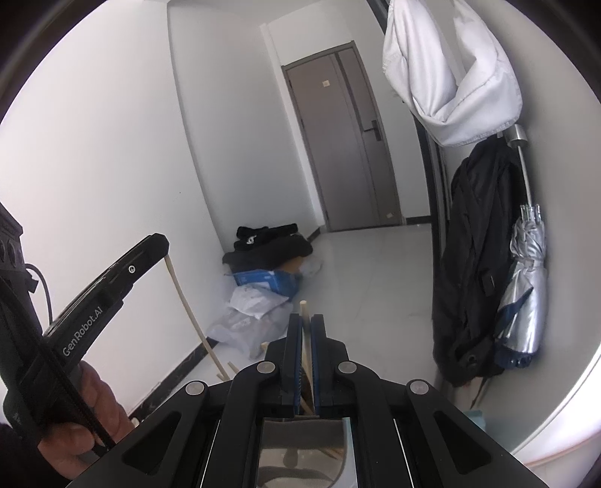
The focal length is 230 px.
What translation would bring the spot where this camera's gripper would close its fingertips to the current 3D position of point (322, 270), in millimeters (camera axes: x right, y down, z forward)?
(112, 33, 1602)

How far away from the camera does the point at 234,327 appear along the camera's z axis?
3.563ft

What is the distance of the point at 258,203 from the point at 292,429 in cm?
165.3

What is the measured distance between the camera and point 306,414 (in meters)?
0.165

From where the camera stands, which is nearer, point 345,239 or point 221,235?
point 221,235

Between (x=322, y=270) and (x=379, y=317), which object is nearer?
(x=379, y=317)

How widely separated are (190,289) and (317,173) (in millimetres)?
1810

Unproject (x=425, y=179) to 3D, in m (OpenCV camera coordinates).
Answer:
(1.120, -0.775, 1.901)

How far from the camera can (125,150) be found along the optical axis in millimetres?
732

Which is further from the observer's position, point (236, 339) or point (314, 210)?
point (314, 210)

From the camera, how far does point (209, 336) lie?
113.5cm

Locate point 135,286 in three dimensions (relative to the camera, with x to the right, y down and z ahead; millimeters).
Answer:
(-755, 112, 815)

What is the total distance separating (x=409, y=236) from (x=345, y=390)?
6.674ft

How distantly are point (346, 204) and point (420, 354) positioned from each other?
187.2cm

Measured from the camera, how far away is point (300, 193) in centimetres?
225.4

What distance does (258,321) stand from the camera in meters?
1.097

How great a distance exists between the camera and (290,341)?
96 mm

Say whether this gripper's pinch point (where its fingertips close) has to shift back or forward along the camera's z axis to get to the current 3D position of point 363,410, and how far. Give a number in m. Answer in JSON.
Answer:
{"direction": "back", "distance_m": 0.073}

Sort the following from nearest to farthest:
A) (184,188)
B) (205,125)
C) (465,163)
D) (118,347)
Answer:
(465,163)
(118,347)
(184,188)
(205,125)

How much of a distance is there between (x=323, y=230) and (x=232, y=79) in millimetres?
1831

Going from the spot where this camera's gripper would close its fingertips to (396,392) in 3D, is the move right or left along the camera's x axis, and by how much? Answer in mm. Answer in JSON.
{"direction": "right", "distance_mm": 30}

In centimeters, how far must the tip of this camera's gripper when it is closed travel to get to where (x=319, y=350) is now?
3.8

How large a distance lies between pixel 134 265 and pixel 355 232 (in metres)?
2.335

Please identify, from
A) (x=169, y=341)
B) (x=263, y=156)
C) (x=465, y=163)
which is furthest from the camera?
(x=263, y=156)

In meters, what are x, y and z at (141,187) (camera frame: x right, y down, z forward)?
(-0.770, -0.341, 0.837)

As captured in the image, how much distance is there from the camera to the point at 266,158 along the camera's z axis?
1.767 meters

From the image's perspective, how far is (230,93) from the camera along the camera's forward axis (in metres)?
1.355
